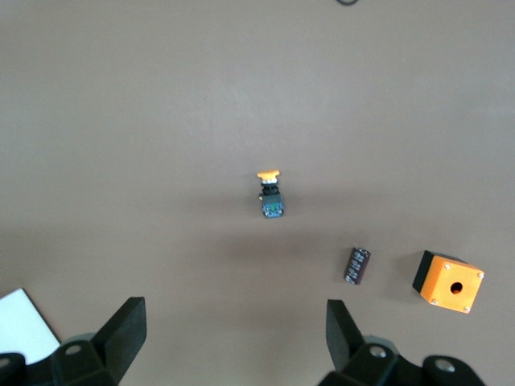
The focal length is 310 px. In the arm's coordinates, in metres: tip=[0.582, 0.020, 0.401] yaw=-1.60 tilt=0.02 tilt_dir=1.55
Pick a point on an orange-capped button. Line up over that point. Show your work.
Orange-capped button: pixel (271, 194)
Going straight down, the gripper lands at: (256, 201)
Gap right in the image ~ 0.026 m
Gap up in the image ~ 0.017 m
Image right, in the arm's axes = (cos(yaw), sin(yaw)) = (cos(-1.60), sin(-1.60)) = (-0.029, -1.000)
Image up, in the arm's axes = (-sin(yaw), cos(yaw)) = (1.000, -0.029)
Move = gap right * image right + gap up * image up = 0.026 * (-0.029, -1.000) + 0.017 * (1.000, -0.029) = (0.016, -0.026) m
Target = tip + move = (0.582, 0.020) + (0.016, -0.026) = (0.598, -0.006) m
Distance to move = sqrt(0.016**2 + (-0.026)**2) = 0.031 m
Lined up to begin with (within 0.02 m)? 0.031 >= 0.02, so no
